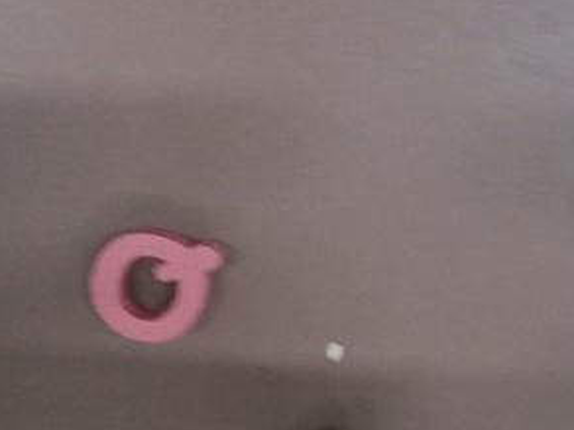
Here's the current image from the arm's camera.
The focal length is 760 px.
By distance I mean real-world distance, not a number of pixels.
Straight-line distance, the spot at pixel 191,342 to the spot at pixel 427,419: 7.4 centimetres.
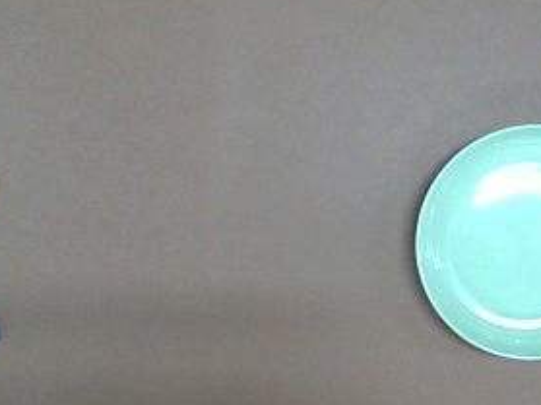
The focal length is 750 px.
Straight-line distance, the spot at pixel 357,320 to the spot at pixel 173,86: 25.6 centimetres.
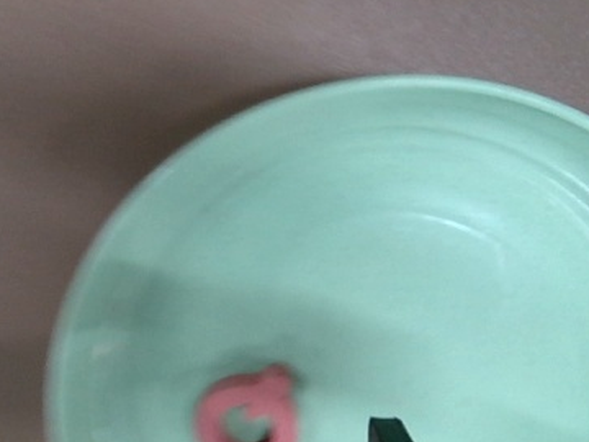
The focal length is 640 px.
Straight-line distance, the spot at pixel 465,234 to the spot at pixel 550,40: 6.1 centimetres.
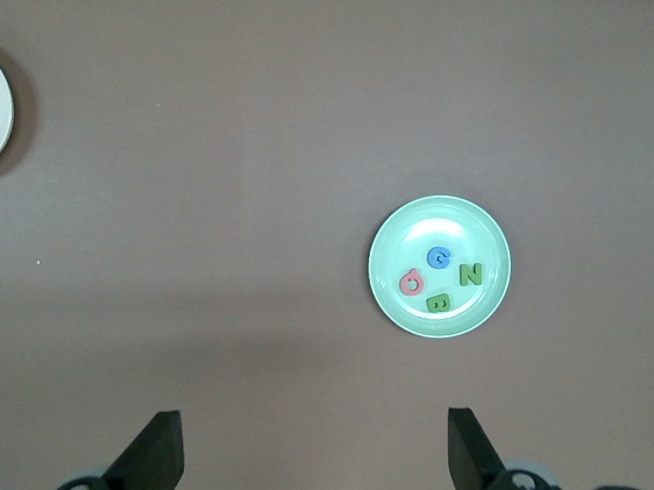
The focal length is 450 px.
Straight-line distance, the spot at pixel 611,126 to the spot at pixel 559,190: 11.7 centimetres.
